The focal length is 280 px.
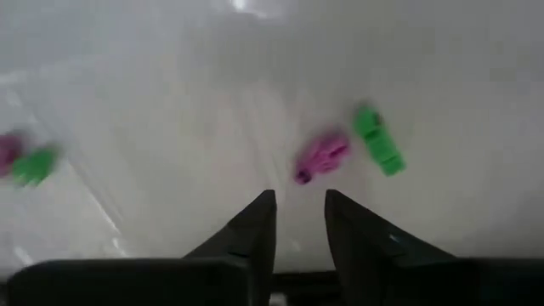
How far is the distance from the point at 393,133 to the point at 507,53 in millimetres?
48

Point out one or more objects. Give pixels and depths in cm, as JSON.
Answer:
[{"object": "pink trinket", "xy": [321, 156], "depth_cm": 13.0}, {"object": "green trinket", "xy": [379, 139], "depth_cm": 12.1}]

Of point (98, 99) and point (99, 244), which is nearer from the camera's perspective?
point (98, 99)

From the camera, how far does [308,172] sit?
0.444 feet

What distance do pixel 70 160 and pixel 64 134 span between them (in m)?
0.016

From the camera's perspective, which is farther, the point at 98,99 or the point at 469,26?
the point at 98,99

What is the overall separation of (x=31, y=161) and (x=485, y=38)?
22.2 cm

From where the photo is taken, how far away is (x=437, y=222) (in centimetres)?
14.1

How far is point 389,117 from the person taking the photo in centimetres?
11.7

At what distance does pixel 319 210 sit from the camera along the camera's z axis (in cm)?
14.7

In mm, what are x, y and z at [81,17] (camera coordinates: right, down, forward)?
(-79, -57, 111)

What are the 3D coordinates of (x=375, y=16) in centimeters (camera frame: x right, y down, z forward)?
(3.7, -5.1, 10.0)

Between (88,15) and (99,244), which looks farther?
(99,244)

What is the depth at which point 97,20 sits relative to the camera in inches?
4.36

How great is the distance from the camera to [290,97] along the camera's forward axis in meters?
0.118

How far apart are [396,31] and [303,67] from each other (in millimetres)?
36

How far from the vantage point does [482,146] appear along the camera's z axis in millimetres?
119

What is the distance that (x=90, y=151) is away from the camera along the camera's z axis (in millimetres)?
143
